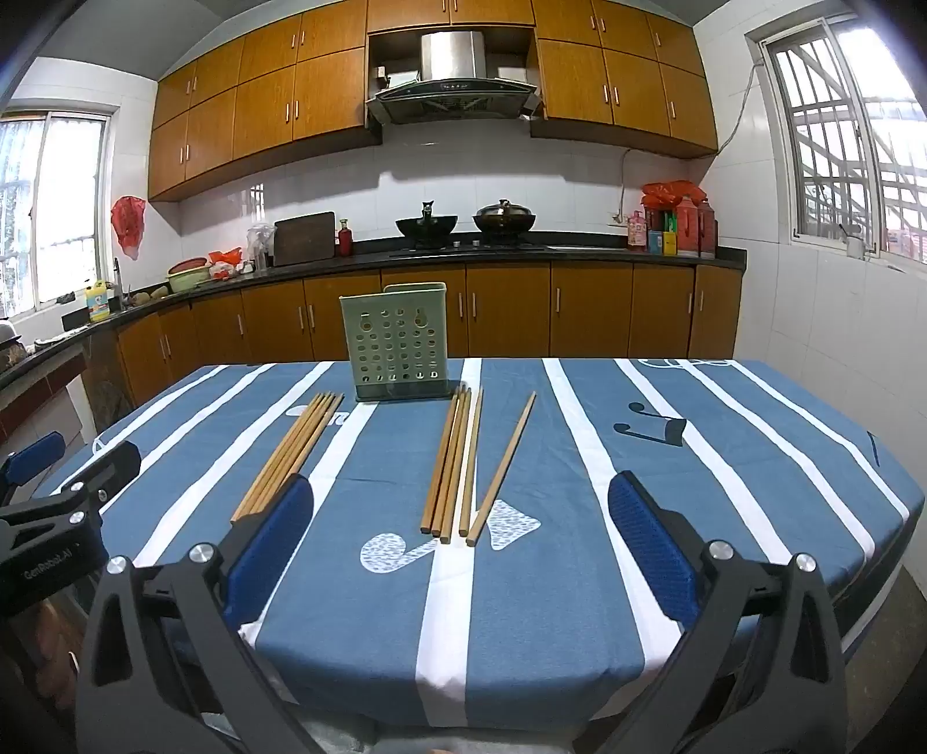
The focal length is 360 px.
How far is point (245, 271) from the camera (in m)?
1.897
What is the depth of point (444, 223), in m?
1.604
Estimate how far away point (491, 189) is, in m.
1.853
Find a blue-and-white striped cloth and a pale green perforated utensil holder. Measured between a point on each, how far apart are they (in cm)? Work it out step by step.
Blue-and-white striped cloth: pixel (536, 627), depth ≈ 16.7 cm
Pale green perforated utensil holder: pixel (397, 328), depth ≈ 43.0 cm
Offset in the image plane ≈ 23.9 cm
Depth offset = 43.0 - 16.7 = 26.3 cm
Total distance = √(offset in the image plane² + depth offset²) = √(23.9² + 26.3²) = 35.5 cm
